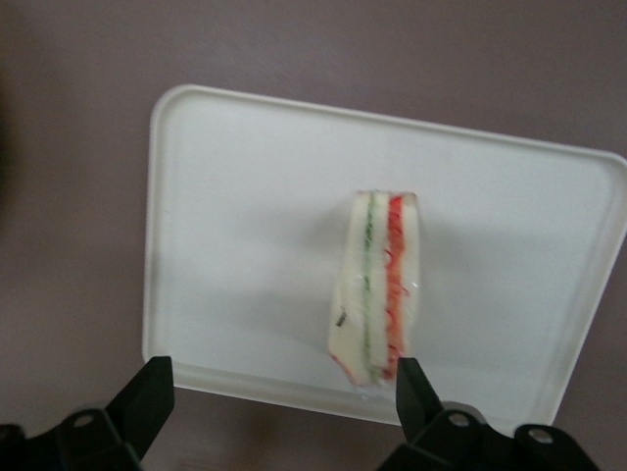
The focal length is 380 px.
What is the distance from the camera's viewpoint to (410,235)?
27.3cm

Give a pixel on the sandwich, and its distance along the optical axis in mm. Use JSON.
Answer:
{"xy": [379, 285], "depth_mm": 259}

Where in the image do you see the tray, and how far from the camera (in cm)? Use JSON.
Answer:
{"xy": [245, 196], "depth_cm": 31.5}

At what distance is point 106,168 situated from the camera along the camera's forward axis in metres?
0.317

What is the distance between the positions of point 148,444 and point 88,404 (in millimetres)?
324

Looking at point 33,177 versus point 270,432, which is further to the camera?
point 270,432

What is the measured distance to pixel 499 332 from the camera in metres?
0.329

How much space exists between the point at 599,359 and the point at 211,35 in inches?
16.55

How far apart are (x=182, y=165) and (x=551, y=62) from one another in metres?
0.291

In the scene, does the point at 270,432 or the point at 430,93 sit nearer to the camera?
the point at 430,93

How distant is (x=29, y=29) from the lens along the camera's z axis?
294 millimetres

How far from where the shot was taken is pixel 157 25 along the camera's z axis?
287mm

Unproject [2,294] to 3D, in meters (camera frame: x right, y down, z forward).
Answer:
(-0.294, 0.051, 0.354)

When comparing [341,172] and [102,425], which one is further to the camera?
[341,172]

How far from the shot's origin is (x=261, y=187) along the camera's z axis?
1.024 feet

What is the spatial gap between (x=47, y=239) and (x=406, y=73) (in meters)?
0.336

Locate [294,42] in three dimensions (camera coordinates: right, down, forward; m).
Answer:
(-0.016, -0.148, 0.284)

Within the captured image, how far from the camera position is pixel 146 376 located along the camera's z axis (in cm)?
12.9

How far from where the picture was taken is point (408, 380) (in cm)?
12.8
